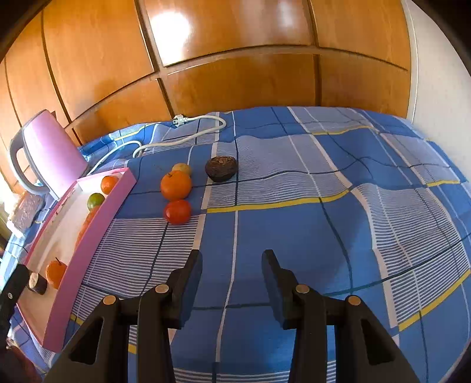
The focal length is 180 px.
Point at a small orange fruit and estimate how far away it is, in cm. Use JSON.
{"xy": [175, 184], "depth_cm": 21.0}
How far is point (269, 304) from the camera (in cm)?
11.8
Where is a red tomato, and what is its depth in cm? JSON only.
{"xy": [177, 211], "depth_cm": 18.5}
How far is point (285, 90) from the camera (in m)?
0.37
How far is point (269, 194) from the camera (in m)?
0.20
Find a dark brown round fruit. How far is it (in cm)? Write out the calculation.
Position in the image: (221, 168)
Edges: (205, 169), (238, 169)
Size in the image = 238 - 205 = 33 px
Physical size ≈ 4.3 cm
Distance from the camera = focal length * physical size / size in the image = 180 * 4.3 / 33 = 23.5 cm
